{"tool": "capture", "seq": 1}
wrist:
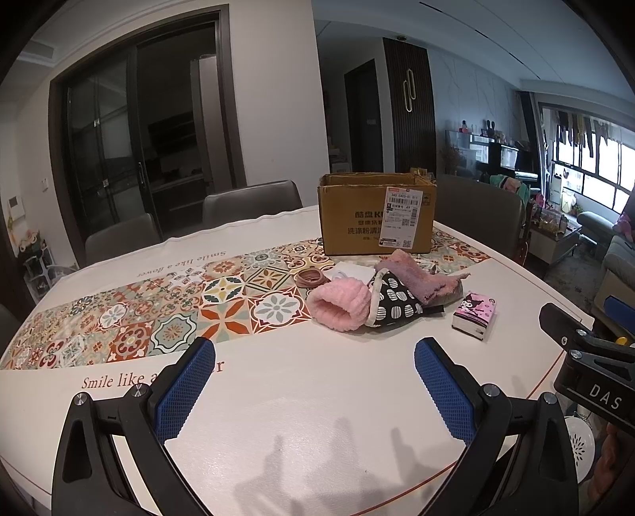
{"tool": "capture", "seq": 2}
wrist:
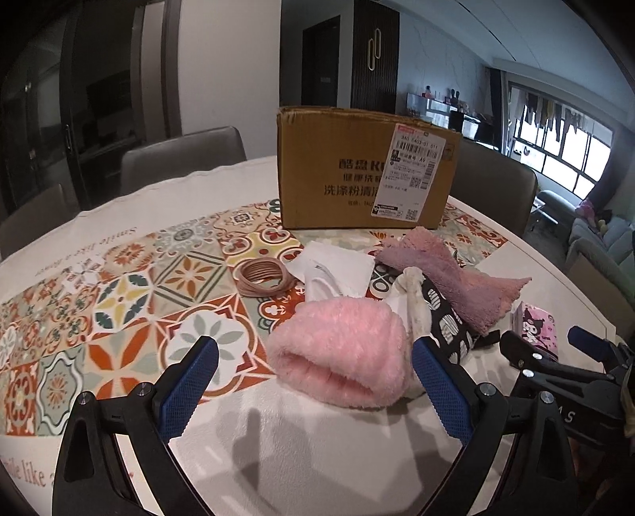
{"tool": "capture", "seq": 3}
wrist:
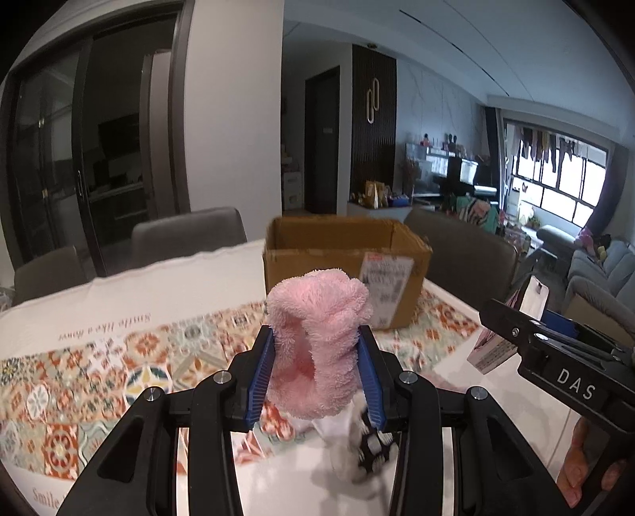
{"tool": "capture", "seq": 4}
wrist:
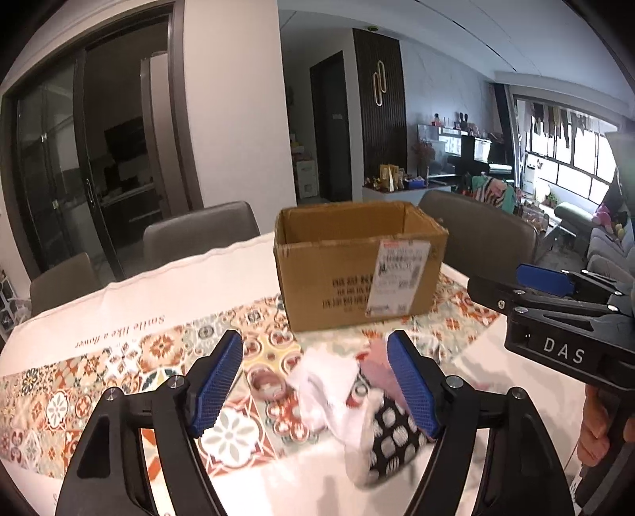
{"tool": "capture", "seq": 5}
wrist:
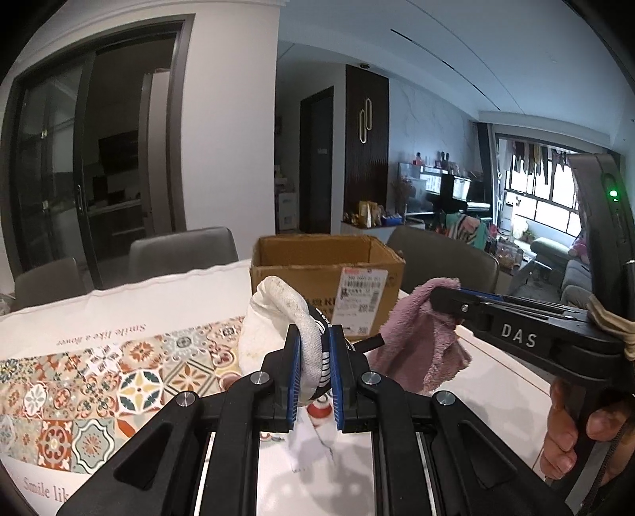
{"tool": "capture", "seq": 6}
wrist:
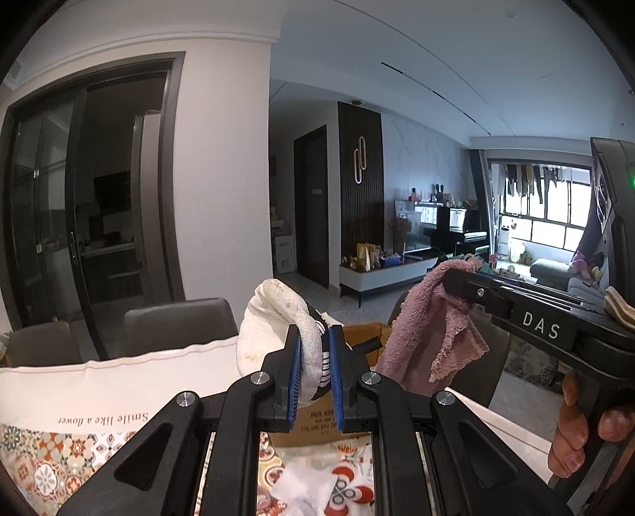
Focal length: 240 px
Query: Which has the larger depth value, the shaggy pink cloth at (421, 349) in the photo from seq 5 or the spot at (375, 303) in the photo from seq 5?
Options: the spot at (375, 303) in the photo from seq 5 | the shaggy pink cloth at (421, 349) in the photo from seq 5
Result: the spot at (375, 303) in the photo from seq 5
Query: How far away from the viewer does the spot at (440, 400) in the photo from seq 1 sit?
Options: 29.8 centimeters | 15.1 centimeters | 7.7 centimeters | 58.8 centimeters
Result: 7.7 centimeters
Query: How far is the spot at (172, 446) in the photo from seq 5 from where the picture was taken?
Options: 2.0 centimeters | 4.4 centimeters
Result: 4.4 centimeters
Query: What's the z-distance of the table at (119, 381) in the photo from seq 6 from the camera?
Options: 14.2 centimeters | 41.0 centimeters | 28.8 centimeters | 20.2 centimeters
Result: 41.0 centimeters
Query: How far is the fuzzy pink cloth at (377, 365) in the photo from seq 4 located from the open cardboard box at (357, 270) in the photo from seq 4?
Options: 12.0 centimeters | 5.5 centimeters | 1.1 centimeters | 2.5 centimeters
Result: 12.0 centimeters
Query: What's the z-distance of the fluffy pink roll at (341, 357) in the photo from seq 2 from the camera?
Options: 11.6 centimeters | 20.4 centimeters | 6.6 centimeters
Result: 11.6 centimeters
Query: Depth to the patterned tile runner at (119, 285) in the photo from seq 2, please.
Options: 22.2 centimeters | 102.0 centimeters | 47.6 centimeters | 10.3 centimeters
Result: 22.2 centimeters
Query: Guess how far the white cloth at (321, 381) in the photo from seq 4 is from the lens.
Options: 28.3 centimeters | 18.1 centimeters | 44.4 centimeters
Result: 28.3 centimeters
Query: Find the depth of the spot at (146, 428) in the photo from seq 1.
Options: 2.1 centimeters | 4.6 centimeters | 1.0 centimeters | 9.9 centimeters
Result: 4.6 centimeters
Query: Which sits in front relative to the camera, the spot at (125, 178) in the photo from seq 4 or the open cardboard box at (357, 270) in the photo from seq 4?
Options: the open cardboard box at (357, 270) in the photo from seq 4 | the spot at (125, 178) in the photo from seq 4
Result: the open cardboard box at (357, 270) in the photo from seq 4
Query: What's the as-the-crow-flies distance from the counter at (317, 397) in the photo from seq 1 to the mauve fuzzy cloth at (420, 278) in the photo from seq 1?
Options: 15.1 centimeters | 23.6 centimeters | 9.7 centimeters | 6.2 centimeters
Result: 23.6 centimeters
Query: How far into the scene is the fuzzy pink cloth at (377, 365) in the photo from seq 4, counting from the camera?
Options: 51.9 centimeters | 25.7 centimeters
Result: 25.7 centimeters
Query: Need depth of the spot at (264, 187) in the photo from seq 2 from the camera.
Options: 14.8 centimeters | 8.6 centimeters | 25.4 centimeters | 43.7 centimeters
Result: 43.7 centimeters
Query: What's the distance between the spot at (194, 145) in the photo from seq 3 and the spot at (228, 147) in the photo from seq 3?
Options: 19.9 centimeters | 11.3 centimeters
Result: 19.9 centimeters
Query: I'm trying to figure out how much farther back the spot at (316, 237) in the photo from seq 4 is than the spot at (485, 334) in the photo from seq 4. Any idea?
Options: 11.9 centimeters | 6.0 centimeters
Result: 11.9 centimeters
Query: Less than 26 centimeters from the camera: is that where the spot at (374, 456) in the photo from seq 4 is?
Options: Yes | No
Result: Yes
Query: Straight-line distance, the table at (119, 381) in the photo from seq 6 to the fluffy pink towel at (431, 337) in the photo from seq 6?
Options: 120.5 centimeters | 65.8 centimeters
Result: 65.8 centimeters
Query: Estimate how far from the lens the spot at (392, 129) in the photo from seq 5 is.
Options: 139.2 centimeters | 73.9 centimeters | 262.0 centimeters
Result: 262.0 centimeters
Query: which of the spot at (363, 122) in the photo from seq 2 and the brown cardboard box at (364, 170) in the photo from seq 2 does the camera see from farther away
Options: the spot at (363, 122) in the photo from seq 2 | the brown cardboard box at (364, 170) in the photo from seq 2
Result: the brown cardboard box at (364, 170) in the photo from seq 2
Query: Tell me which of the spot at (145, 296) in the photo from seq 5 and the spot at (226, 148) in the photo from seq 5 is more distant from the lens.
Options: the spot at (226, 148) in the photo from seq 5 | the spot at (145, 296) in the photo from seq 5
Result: the spot at (226, 148) in the photo from seq 5
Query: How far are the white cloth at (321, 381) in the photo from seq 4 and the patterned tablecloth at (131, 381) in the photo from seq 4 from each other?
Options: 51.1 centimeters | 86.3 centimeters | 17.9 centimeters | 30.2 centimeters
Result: 30.2 centimeters
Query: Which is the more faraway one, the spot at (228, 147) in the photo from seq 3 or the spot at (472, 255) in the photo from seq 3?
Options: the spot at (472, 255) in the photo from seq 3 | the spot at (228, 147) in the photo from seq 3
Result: the spot at (228, 147) in the photo from seq 3
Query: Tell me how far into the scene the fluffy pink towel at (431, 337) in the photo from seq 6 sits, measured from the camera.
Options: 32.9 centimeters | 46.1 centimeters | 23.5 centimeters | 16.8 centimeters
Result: 16.8 centimeters
